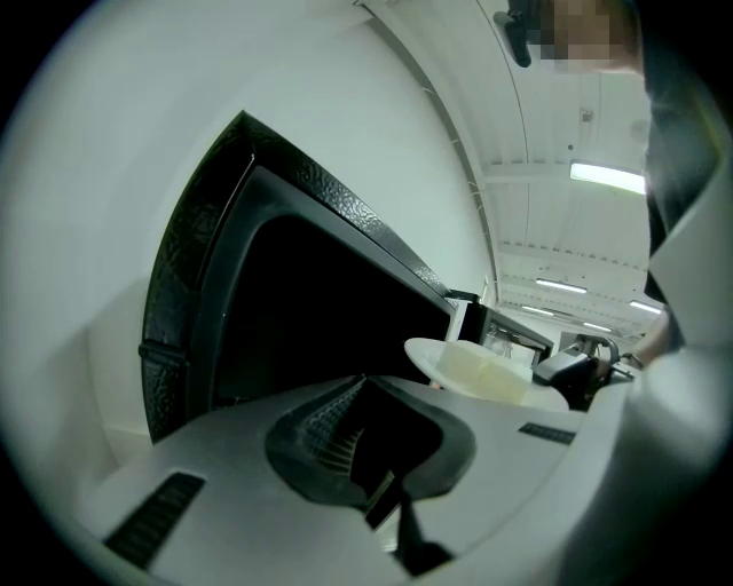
What distance is the point at (336, 166) from the camera at in inches? Digits only. 22.3
Quick sanity check: the point at (418, 264) more than 10 inches out from the camera? No
Find the depth of the point at (251, 205). Use inches. Digits only. 2.4
How far away from the viewer does the point at (493, 236) sit in inches? Digits only. 86.1
How far back from the lens is the point at (504, 223) in inches? Digits only. 80.2
